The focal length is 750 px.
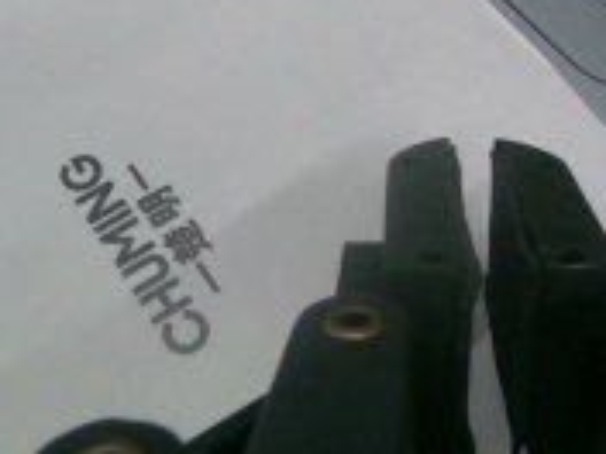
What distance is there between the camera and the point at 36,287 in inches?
3.85

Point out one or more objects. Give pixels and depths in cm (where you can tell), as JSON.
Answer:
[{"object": "oval grey button", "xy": [569, 15], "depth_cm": 14.2}, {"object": "lid", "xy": [15, 173]}]

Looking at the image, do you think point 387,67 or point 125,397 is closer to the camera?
point 125,397

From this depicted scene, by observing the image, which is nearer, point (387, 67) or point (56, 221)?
point (56, 221)

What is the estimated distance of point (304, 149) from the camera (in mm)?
114

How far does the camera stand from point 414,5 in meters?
0.138

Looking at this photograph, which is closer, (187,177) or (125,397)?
(125,397)

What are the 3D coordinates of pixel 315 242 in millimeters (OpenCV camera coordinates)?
(2, 2, 98)

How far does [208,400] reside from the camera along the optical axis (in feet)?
0.294

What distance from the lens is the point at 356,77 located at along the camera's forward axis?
13.0 centimetres

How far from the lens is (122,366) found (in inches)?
3.63

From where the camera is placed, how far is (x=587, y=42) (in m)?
0.139

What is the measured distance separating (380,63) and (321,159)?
32 millimetres

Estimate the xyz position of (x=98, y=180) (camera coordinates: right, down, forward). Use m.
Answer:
(-0.027, -0.007, 0.106)

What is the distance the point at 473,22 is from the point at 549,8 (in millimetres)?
18

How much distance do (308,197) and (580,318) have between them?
0.041 metres

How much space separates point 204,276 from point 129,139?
23mm

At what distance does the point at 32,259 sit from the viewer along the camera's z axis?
0.326 ft
